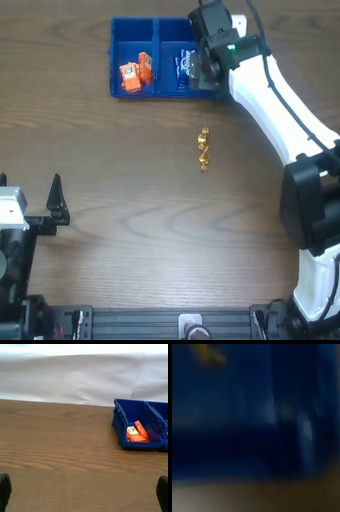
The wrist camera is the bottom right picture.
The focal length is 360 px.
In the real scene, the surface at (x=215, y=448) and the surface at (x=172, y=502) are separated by 43 mm, point to point.
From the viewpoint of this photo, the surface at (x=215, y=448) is 197 mm away.
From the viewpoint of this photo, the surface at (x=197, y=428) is 205 mm away.
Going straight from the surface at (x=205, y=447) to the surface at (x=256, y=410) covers 37 mm.
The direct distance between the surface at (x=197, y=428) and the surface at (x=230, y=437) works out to 19 mm.
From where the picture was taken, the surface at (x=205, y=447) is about 198 mm away.
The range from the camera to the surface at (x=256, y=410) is 210 mm.
